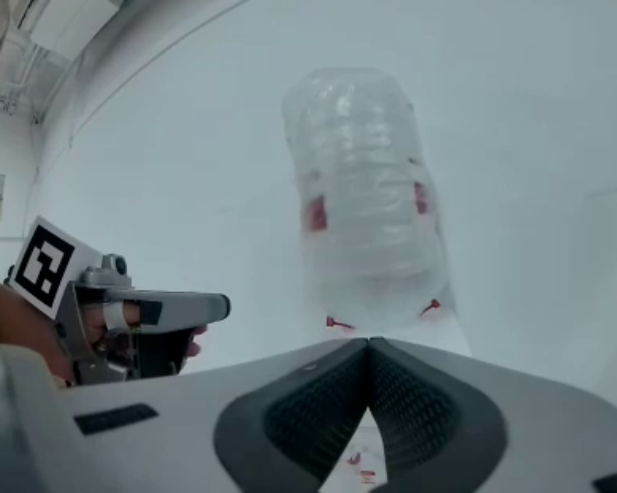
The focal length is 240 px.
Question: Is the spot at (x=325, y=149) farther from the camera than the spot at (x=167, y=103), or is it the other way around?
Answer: spot at (x=167, y=103)

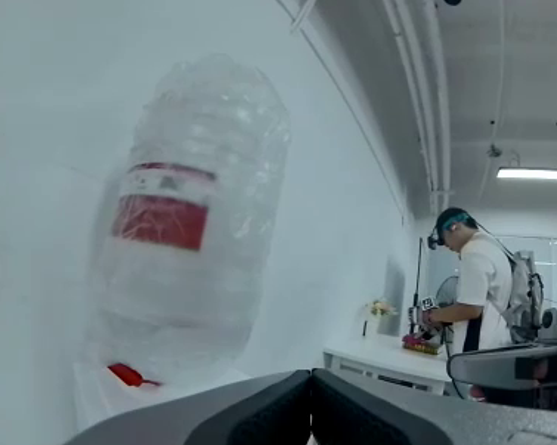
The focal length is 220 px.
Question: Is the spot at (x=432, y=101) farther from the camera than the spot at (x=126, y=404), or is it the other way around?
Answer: spot at (x=432, y=101)

